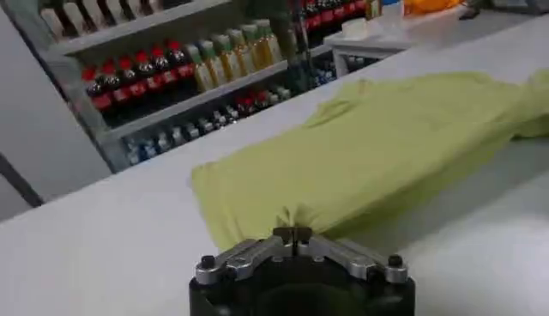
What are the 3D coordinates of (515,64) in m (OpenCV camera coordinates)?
(0.437, -0.175, 0.510)

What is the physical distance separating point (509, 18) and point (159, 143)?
4.422 feet

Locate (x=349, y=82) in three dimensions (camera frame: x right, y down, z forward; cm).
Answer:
(16.1, -17.0, 61.3)

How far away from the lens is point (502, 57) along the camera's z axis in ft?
1.827

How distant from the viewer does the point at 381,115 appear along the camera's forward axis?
485mm

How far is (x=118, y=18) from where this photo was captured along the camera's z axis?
43.63 inches

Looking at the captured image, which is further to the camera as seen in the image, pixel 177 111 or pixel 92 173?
pixel 92 173

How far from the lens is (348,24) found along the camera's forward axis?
3.864 feet

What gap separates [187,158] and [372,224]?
1.306 feet

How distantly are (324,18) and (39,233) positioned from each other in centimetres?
141.0

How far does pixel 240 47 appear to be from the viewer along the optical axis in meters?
1.299

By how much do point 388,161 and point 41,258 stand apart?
511 millimetres

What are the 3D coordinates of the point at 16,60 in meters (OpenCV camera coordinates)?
(-1.331, -0.519, 1.450)

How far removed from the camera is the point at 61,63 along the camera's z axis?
108.3cm

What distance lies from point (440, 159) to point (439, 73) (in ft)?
1.014

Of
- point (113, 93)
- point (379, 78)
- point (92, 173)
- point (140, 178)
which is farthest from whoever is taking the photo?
point (92, 173)

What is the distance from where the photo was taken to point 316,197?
34.9cm

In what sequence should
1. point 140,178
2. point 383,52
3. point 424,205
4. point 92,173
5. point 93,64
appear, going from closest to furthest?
point 424,205 < point 140,178 < point 383,52 < point 93,64 < point 92,173

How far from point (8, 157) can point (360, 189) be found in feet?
6.682

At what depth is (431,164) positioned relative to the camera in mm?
319

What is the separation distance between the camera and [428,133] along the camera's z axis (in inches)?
15.61

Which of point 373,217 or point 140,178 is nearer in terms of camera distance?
point 373,217

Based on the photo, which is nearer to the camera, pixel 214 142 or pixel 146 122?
pixel 214 142
